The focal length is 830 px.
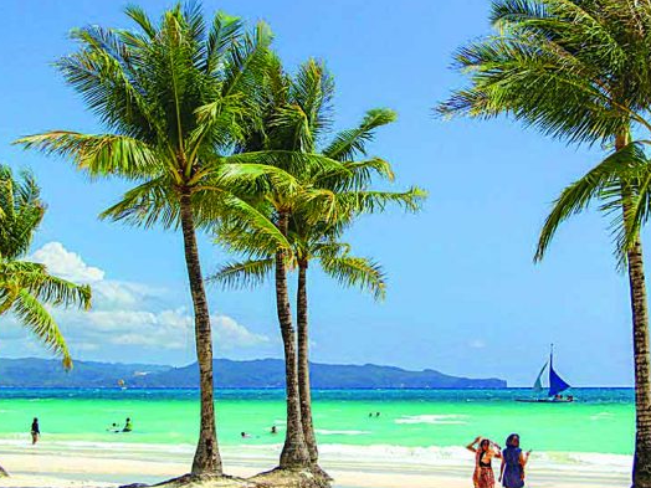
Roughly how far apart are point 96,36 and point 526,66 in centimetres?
786

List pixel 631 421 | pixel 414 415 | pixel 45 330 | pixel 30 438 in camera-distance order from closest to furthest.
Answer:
pixel 45 330
pixel 30 438
pixel 631 421
pixel 414 415

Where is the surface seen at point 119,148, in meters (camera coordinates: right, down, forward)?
(-3.39, -1.58, 13.86)

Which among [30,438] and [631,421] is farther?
[631,421]

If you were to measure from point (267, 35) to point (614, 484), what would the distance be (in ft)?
49.9

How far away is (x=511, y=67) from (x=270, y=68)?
6614mm

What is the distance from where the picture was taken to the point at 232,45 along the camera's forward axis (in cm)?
1576

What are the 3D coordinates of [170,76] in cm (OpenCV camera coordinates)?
(-276, -300, 1496)

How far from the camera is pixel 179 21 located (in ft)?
50.0

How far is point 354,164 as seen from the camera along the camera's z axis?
17.6m

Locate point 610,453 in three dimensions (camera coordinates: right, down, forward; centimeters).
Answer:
(1130, 832, 3254)

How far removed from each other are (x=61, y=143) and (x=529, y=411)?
61.9m

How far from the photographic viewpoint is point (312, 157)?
16676 mm

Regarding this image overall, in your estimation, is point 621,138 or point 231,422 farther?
point 231,422

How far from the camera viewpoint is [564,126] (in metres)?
12.7

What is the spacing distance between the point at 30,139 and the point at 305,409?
8.50 meters

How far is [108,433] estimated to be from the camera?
4943cm

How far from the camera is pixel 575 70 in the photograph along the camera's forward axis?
1204 cm

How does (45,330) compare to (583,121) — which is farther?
(45,330)

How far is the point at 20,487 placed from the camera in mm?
15632

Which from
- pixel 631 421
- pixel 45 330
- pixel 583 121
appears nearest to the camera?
pixel 583 121

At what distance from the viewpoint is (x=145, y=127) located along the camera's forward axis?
15335 millimetres

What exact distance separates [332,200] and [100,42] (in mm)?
5134
